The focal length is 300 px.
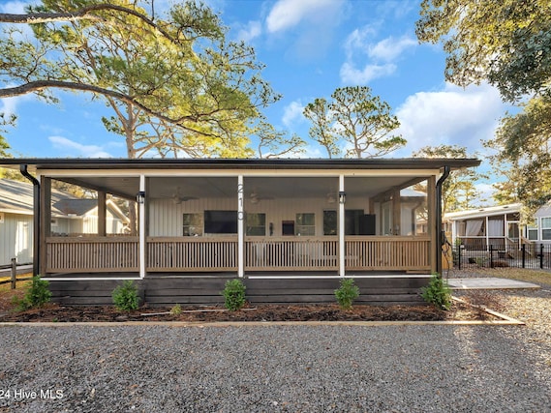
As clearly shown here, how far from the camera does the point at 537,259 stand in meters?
14.6

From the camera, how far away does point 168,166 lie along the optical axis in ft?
21.1

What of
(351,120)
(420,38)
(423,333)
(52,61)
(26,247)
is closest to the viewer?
(423,333)

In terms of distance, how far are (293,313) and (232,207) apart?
6.38 meters

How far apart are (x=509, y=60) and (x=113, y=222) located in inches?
918

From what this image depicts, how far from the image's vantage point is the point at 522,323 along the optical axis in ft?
16.3

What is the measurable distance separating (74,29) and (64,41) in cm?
65

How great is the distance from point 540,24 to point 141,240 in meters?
9.10

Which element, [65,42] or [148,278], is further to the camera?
[65,42]

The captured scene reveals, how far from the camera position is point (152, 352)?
159 inches

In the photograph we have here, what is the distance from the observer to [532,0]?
246 inches

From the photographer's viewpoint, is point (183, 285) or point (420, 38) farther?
point (420, 38)

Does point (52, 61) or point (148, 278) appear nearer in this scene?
point (148, 278)

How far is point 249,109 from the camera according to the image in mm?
11524

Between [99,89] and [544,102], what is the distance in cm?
1359

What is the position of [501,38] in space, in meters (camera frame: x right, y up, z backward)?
(5.59, 4.17, -7.16)

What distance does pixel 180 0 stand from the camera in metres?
10.2

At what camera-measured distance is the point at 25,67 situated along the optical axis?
10026 mm

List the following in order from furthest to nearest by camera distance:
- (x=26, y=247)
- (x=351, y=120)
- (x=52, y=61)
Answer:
(x=351, y=120), (x=26, y=247), (x=52, y=61)

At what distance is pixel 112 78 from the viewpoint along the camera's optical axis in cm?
1034

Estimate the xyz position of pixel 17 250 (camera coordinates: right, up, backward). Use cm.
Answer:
(-1074, -186, -1271)

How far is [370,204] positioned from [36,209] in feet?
32.8

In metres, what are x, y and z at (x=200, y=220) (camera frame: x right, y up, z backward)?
(-2.88, -0.53, -11.58)
